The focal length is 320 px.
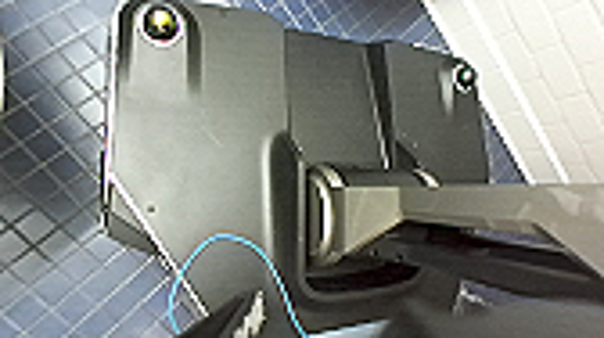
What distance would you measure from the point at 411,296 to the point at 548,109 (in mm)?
658

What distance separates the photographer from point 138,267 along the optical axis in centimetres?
64.8

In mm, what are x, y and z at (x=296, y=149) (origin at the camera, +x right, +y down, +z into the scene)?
(-2, -38, 426)

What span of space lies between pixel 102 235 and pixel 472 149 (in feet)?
2.408

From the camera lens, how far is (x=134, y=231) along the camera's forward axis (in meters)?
0.430

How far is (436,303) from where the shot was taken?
0.509 meters

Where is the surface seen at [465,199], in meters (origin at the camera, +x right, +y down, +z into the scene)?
(0.122, 0.016, 0.233)

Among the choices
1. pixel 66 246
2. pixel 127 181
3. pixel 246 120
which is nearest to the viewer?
pixel 127 181

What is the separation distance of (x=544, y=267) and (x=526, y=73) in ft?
2.591

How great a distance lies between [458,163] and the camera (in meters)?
0.591

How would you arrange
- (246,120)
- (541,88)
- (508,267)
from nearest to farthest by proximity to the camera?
(508,267)
(246,120)
(541,88)

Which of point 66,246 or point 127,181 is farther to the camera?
point 66,246

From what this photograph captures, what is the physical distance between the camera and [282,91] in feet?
1.527

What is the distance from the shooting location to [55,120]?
607 millimetres

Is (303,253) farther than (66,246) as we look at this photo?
No

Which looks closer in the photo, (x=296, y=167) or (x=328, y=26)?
(x=296, y=167)

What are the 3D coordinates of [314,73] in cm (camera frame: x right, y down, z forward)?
(2.8, -17.4, 53.7)

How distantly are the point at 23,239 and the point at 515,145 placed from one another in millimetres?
1207

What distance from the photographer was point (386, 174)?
1.353 feet

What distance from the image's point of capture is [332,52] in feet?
1.843

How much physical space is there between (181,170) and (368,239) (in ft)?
0.771

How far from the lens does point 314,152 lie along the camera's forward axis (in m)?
0.506

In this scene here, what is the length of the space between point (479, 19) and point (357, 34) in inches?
12.35
